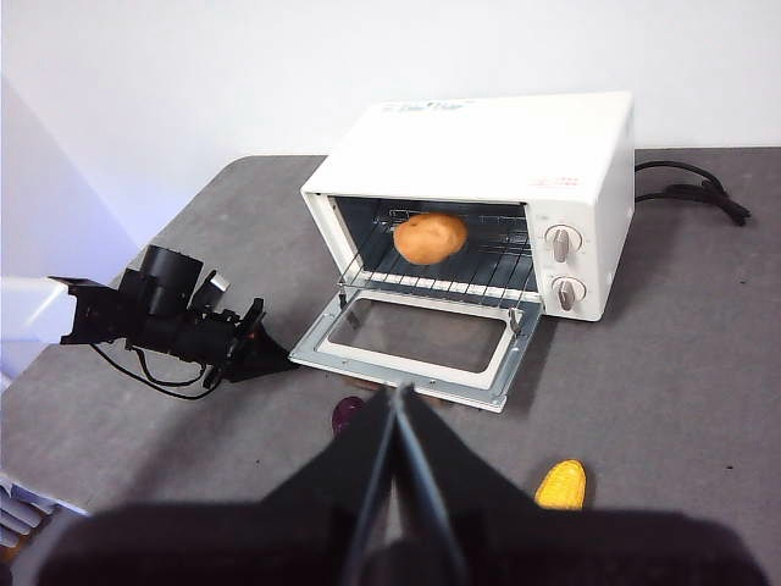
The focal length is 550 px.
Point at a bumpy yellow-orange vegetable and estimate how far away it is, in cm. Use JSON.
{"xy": [561, 485], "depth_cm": 51.0}
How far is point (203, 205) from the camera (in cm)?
114.5
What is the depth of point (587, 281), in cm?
59.8
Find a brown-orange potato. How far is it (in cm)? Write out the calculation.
Location: (430, 237)
Edges: (393, 239), (466, 239)
Apparent size = 466 - 393 = 73 px
Real size ≈ 9.1 cm
Distance from the camera = focal length * real size / apparent size = 550 * 9.1 / 73 = 68.6 cm
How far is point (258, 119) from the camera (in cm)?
114.3
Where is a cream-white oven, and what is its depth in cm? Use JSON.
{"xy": [488, 134], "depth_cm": 64.7}
